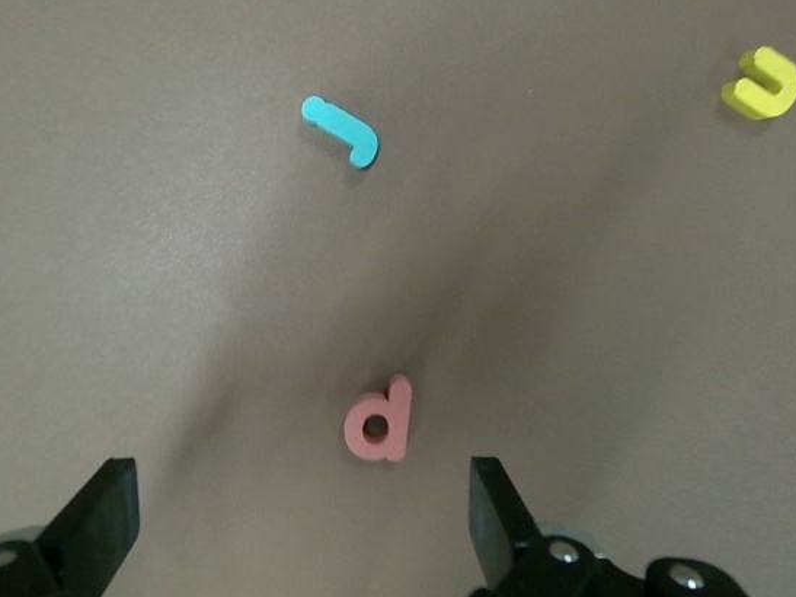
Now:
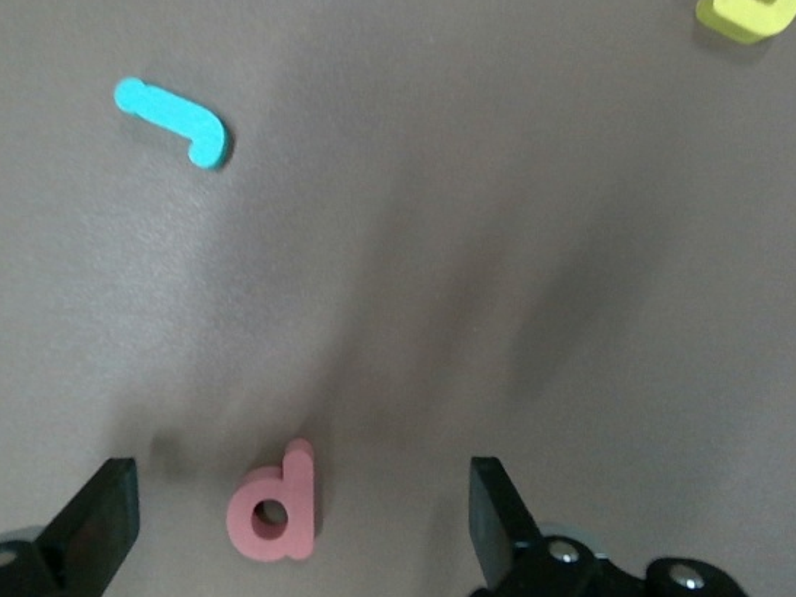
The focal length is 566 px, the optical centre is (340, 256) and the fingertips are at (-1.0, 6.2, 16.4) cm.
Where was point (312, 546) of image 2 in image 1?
[404, 452]
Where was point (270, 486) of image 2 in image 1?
[378, 405]
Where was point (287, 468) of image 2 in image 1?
[392, 392]
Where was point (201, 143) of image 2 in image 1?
[360, 149]
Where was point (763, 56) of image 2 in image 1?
[766, 130]
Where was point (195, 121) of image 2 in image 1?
[358, 133]
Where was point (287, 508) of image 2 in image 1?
[389, 422]
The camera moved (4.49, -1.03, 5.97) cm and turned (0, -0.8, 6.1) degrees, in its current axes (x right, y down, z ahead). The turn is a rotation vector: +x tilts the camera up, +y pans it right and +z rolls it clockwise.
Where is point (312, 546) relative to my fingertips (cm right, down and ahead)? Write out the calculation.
In image 1: (404, 452)
Lens distortion: small
With the camera's turn undone = (404, 452) rotated by (0, 0.8, -6.1) degrees = (433, 444)
Disparity in x = 433 - 312 = 121 px
Pixels from centre = 433 - 340 = 93 px
Depth = (focal length · move right - pixels from centre · move ahead) / disparity = (566 · 4.49 - 93 · 5.97) / 121 = (2541.34 - 555.21) / 121 = 1986.13 / 121 = 16.4 cm
Right of the camera = (x - centre x) · depth / focal length = (312 - 340) · 16.4 / 566 = -0.8 cm
Down from the camera = (y - centre y) · depth / focal length = (546 - 256) · 16.4 / 566 = 8.4 cm
From the fingertips = (right, down, depth) - fingertips = (-0.8, 8.4, 16.4) - (-1.0, 6.2, 16.4) = (0.2, 2.2, 0.0) cm
Between the fingers? no
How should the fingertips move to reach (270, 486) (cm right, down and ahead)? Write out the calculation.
In image 1: (378, 405)
Lens distortion: small
With the camera's turn undone = (378, 405) rotated by (0, 0.8, -6.1) degrees = (402, 400)
Disparity in x = 402 - 270 = 132 px
Pixels from centre = 402 - 340 = 62 px
Depth = (focal length · move right - pixels from centre · move ahead) / disparity = (566 · 4.49 - 62 · 5.97) / 132 = (2541.34 - 370.14) / 132 = 2171.2 / 132 = 16.4 cm
Right of the camera = (x - centre x) · depth / focal length = (270 - 340) · 16.4 / 566 = -2.0 cm
Down from the camera = (y - centre y) · depth / focal length = (486 - 256) · 16.4 / 566 = 6.7 cm
From the fingertips = (right, down, depth) - fingertips = (-2.0, 6.7, 16.4) - (-1.0, 6.2, 16.4) = (-1.0, 0.5, 0.0) cm
Between the fingers? yes
